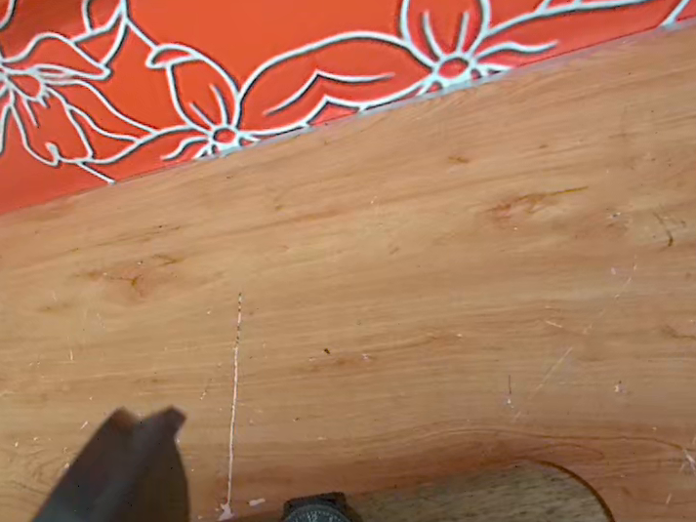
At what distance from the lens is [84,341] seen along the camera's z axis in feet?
1.540

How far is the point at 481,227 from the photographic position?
434mm

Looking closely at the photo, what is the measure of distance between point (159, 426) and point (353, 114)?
1.554 ft

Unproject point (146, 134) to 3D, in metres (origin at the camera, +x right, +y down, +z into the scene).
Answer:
(-0.201, -0.119, 0.627)

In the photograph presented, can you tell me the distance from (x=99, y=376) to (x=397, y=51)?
1.115 ft

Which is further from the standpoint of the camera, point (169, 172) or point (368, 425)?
point (169, 172)

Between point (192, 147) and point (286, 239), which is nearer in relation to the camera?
point (286, 239)

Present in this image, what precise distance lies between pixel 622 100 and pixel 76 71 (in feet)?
1.469

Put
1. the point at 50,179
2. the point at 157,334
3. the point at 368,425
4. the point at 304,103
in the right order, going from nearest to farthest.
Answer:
1. the point at 368,425
2. the point at 157,334
3. the point at 304,103
4. the point at 50,179

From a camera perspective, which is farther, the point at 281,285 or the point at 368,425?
the point at 281,285

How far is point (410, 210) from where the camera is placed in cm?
45.9

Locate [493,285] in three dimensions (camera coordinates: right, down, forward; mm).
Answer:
(77, 12, 407)

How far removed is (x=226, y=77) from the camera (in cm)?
58.5

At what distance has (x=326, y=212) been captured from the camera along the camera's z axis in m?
0.479

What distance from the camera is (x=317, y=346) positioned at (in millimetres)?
416

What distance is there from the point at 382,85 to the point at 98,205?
26.6 centimetres

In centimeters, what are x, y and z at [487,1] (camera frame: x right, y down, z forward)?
(9.9, -18.5, 53.7)

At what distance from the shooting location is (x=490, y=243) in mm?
426

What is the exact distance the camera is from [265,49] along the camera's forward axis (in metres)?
0.569

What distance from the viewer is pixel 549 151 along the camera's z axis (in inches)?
17.72

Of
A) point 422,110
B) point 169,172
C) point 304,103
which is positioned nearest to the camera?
point 422,110

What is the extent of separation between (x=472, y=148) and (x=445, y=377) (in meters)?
0.158

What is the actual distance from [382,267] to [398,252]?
0.015 metres
